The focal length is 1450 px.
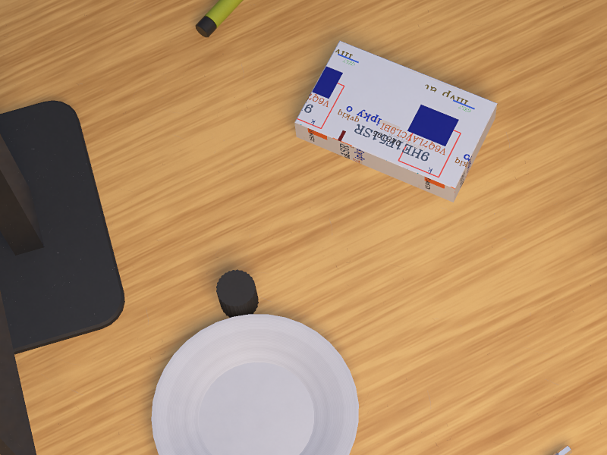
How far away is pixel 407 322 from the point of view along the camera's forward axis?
3.899 feet

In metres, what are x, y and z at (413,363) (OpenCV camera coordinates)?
(0.089, 0.110, 1.174)

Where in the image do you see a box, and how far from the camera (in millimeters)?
(396, 120), 1230 millimeters

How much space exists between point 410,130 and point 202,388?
0.914ft

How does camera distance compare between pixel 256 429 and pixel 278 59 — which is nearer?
pixel 256 429

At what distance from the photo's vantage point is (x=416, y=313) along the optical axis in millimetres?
1191

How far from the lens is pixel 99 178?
1.256 metres

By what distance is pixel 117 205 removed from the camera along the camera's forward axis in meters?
1.245

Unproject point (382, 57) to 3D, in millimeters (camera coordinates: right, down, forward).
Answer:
(70, -151, 1288)

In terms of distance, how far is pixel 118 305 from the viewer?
119.8 centimetres

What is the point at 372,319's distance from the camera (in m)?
1.191

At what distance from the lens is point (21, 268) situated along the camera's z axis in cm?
121.6

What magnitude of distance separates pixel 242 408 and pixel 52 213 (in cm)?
23.8

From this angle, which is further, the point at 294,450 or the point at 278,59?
the point at 278,59

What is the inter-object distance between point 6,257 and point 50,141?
11.2 cm

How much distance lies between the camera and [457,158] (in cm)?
121.3

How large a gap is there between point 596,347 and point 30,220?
46.9 cm
